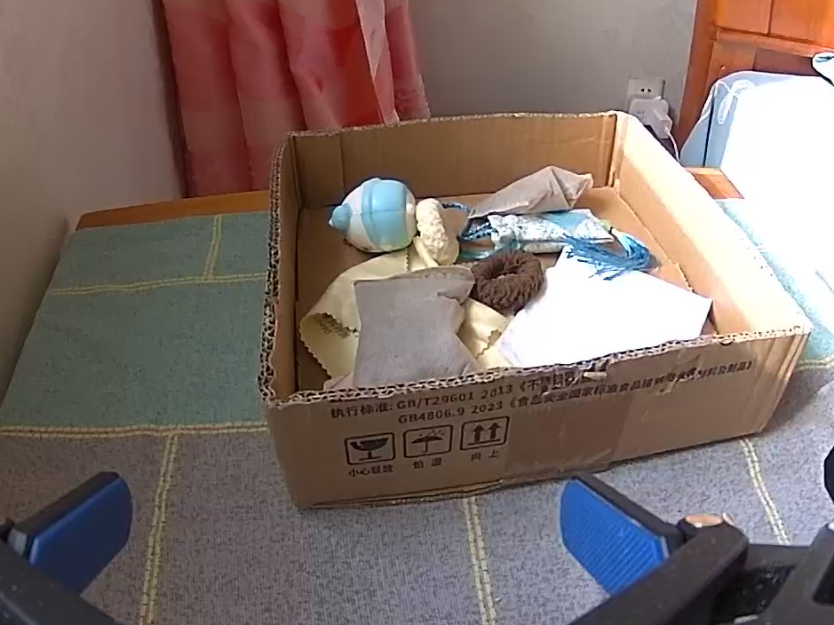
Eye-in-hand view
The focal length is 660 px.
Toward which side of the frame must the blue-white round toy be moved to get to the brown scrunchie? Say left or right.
Right
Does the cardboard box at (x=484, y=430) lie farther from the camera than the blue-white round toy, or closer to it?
Closer
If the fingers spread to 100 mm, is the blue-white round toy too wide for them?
Nope
